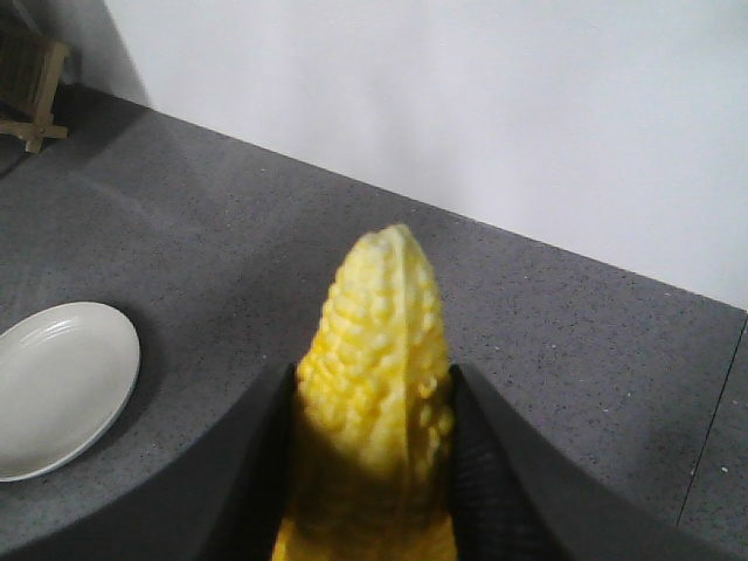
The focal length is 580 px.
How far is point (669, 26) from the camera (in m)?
0.39
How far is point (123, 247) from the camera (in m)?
0.74
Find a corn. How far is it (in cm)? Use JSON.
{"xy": [372, 431], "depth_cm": 10.2}
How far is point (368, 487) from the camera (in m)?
0.10
